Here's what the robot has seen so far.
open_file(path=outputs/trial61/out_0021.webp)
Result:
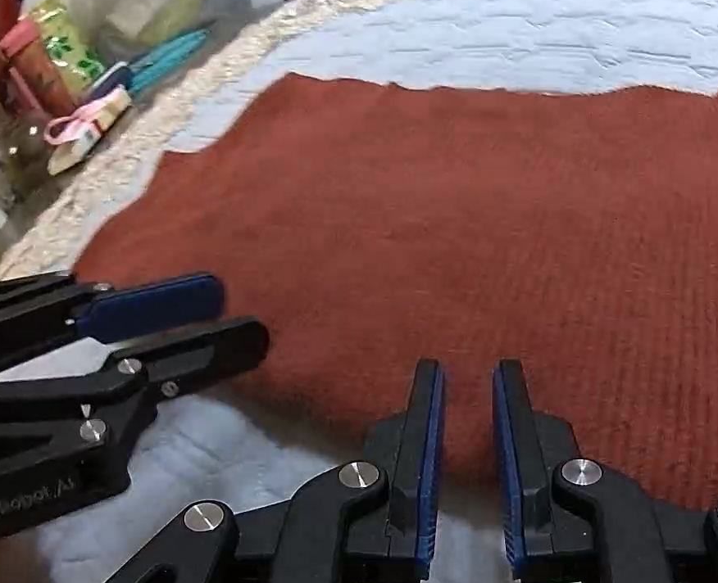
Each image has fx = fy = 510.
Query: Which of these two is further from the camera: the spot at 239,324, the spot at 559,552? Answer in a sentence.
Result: In terms of distance to the camera, between the spot at 239,324 and the spot at 559,552 the larger belongs to the spot at 239,324.
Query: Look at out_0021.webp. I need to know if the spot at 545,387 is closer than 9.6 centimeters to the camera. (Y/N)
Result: N.
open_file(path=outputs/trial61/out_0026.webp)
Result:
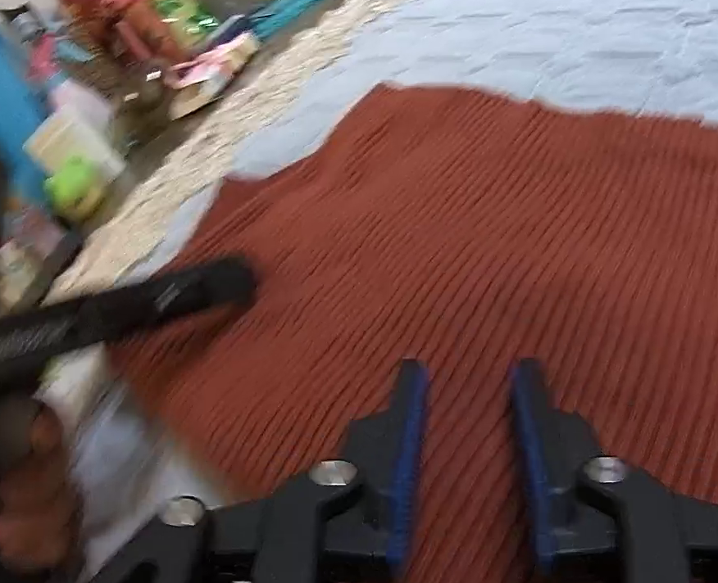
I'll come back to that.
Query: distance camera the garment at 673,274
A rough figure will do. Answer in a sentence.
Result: In camera coordinates, the garment at 673,274 has a depth of 12 centimeters.
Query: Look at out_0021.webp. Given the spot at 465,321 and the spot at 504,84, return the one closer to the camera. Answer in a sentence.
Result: Out of the spot at 465,321 and the spot at 504,84, closest to the camera is the spot at 465,321.
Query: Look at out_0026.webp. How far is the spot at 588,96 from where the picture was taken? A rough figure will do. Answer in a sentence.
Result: The depth of the spot at 588,96 is 20 centimeters.
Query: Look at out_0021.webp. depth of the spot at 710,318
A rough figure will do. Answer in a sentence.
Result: The spot at 710,318 lies at roughly 12 centimeters from the camera.
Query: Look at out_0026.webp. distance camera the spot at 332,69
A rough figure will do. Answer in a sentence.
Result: The z-distance from the camera to the spot at 332,69 is 37 centimeters.
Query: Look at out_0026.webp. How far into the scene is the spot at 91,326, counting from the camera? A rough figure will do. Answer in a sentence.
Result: The spot at 91,326 is at a depth of 14 centimeters.
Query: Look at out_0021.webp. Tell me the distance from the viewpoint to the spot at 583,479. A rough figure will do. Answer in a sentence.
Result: Measured from the camera, the spot at 583,479 is 7 centimeters away.
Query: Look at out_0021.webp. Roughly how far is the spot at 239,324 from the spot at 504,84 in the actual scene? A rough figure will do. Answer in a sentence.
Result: As the crow flies, the spot at 239,324 to the spot at 504,84 is 21 centimeters.
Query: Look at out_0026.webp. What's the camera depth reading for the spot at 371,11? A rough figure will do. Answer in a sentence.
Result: The camera is separated from the spot at 371,11 by 44 centimeters.
